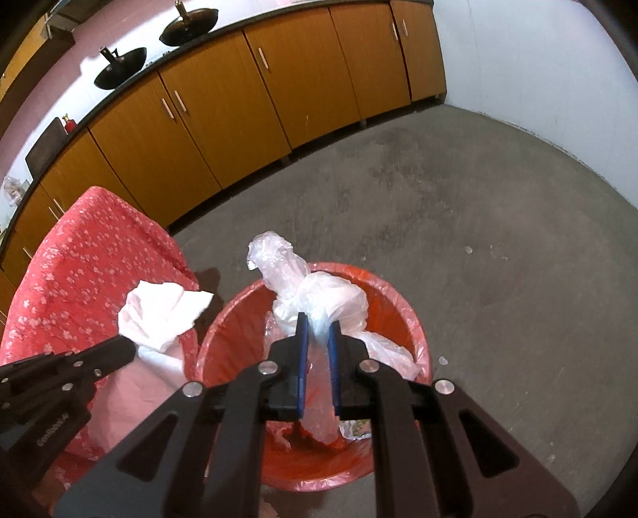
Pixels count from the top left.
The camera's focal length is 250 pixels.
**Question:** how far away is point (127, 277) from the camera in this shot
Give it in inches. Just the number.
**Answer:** 13.2

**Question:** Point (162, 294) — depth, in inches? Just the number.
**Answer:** 5.9

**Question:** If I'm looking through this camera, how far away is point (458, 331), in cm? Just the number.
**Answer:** 45.1

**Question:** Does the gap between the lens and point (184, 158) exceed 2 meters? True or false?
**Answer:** false

